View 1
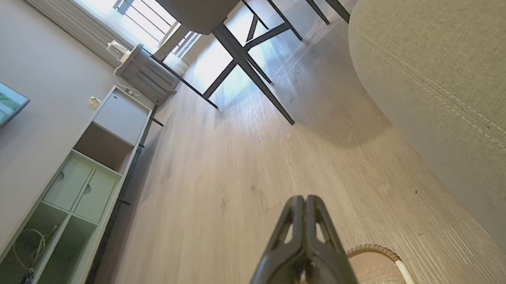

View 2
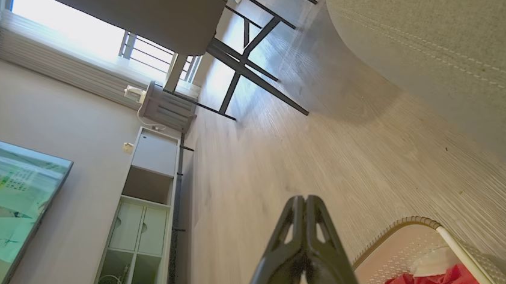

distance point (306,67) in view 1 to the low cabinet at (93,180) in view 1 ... 1.43 m
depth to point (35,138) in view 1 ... 2.36 m
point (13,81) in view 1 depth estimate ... 2.61 m
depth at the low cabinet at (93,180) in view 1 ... 1.90 m
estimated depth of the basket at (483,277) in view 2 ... 0.28 m
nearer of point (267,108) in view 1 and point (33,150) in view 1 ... point (267,108) in view 1
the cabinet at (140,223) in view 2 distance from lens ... 1.93 m
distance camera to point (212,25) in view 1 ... 0.96 m
